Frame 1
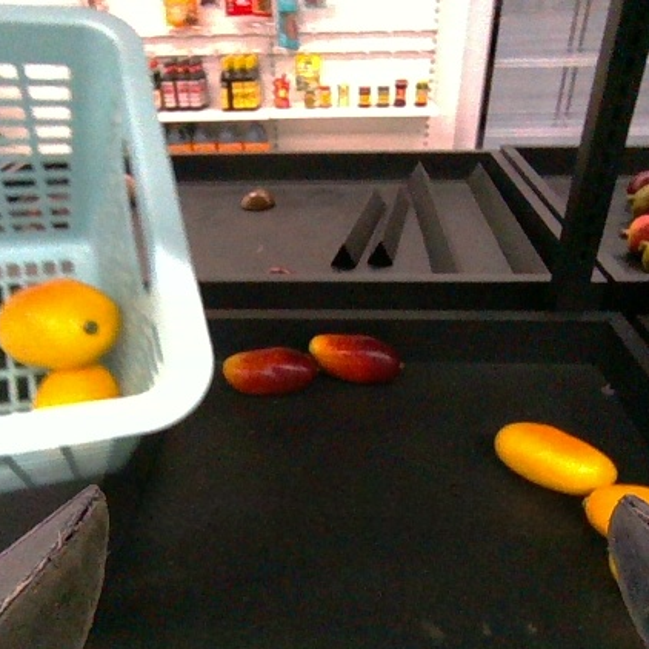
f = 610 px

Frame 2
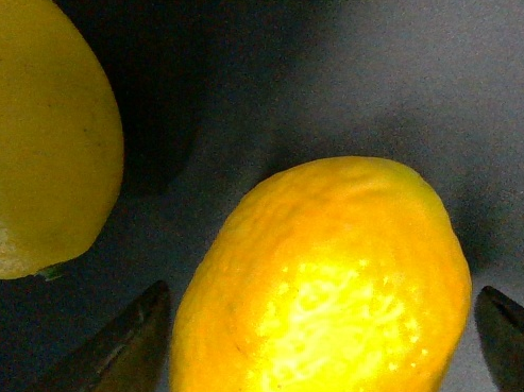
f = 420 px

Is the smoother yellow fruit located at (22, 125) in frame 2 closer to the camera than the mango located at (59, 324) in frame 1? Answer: Yes.
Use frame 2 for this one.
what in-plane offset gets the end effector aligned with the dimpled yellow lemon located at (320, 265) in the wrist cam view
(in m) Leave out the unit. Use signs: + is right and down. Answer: -0.003, -0.027
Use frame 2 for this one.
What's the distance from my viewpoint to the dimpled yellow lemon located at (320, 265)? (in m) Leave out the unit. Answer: 0.069
